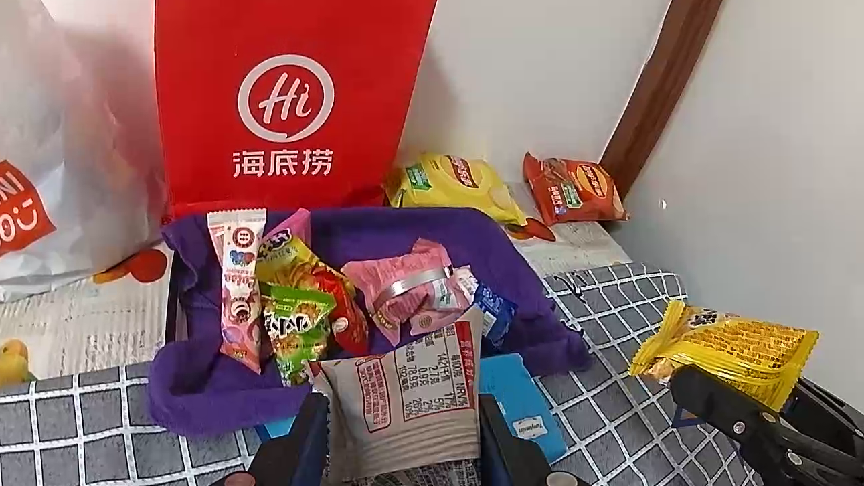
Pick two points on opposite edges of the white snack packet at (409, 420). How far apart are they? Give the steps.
Physical size ≈ 3.1 cm
Edges: (396, 349), (419, 467)
Size in pixels = √((419 - 396)² + (467 - 349)²) = 120 px
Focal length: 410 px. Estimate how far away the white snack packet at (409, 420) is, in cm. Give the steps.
Depth = focal length × physical size / size in pixels = 410 × 3.1 / 120 = 10.6 cm
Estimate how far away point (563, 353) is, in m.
0.349
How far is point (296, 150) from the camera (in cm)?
35.5
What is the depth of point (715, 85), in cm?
43.6
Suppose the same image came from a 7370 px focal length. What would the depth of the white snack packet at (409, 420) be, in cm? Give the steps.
Depth = focal length × physical size / size in pixels = 7370 × 3.1 / 120 = 190.4 cm
